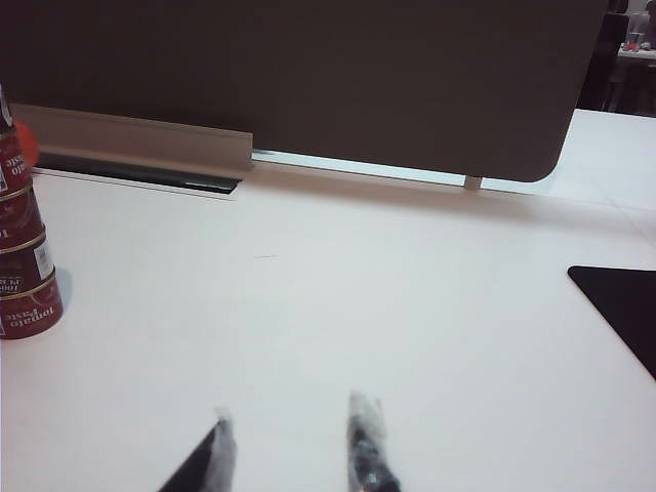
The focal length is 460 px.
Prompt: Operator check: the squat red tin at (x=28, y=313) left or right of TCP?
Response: left

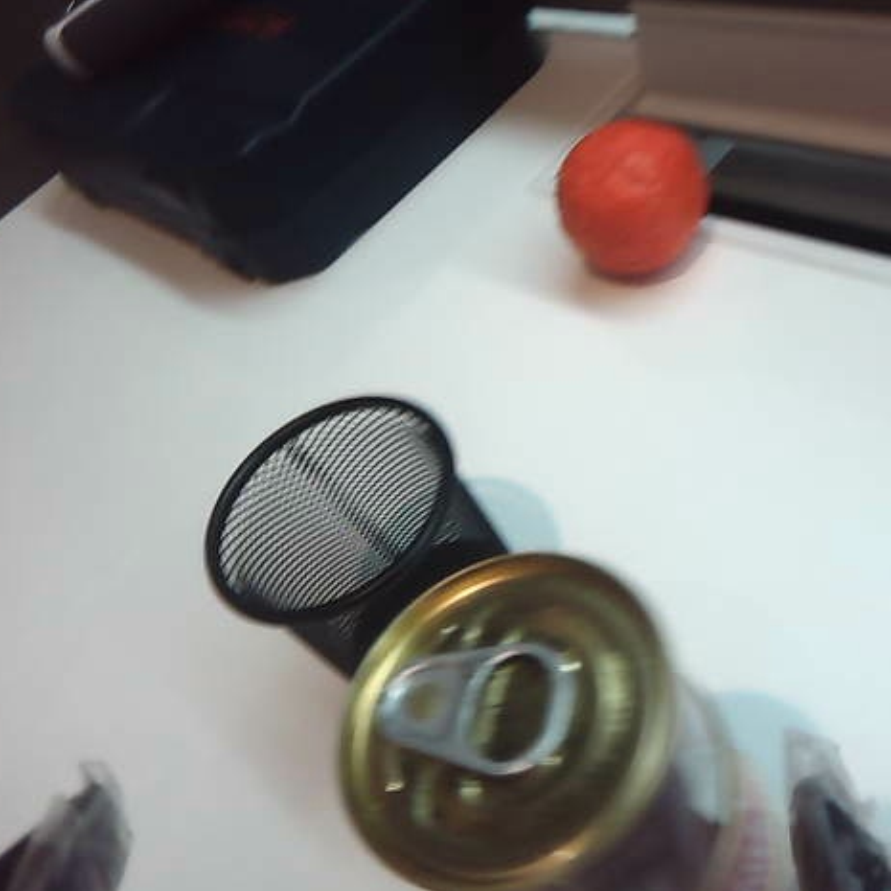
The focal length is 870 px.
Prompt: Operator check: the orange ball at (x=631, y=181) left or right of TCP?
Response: right

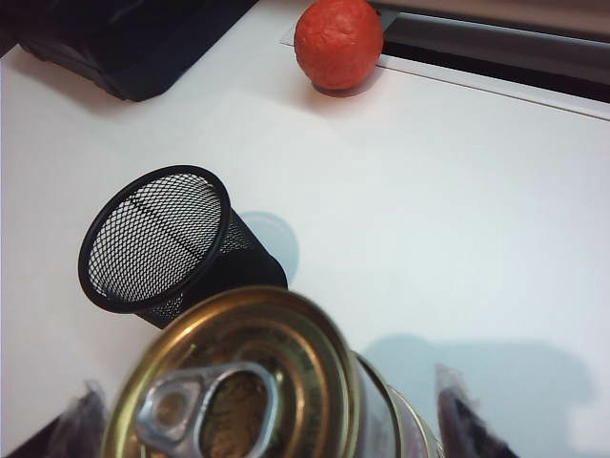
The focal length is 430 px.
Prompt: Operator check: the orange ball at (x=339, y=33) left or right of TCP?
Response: right

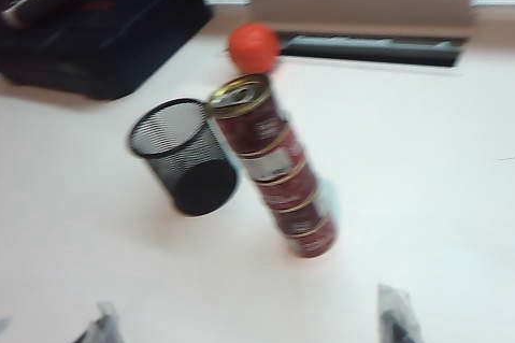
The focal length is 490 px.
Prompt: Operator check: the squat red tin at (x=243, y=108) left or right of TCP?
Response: left

